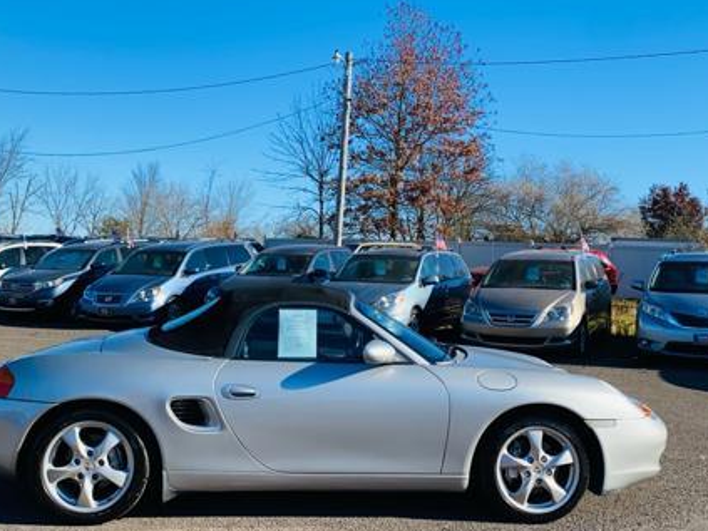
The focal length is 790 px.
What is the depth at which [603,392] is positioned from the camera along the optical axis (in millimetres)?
4933

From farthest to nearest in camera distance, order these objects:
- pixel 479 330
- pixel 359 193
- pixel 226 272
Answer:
pixel 359 193
pixel 226 272
pixel 479 330

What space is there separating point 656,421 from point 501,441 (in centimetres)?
108

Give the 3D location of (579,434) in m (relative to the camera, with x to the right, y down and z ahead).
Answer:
(1.36, 1.01, 4.85)

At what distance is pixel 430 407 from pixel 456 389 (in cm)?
19

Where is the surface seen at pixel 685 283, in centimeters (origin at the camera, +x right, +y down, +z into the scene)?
(512, 27, 1241)

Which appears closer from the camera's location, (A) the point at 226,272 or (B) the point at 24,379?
(B) the point at 24,379

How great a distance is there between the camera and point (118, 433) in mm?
4573

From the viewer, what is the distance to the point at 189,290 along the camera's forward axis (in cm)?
1559

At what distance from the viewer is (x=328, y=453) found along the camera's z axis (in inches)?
183

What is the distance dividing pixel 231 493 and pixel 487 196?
1312 inches

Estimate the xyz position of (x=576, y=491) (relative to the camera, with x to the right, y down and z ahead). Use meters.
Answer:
(1.32, 1.33, 4.81)

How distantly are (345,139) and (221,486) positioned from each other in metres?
20.4

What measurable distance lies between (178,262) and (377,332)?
37.9 ft

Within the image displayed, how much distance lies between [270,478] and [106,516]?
96 cm

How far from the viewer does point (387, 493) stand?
5.31 metres

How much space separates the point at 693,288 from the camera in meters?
12.2

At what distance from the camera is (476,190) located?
3417 cm

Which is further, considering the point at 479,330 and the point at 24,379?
the point at 479,330

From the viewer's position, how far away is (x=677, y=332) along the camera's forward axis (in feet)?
36.8

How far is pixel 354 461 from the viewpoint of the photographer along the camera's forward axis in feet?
15.3

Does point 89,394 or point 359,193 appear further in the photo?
point 359,193

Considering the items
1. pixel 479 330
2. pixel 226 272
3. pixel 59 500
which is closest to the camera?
pixel 59 500
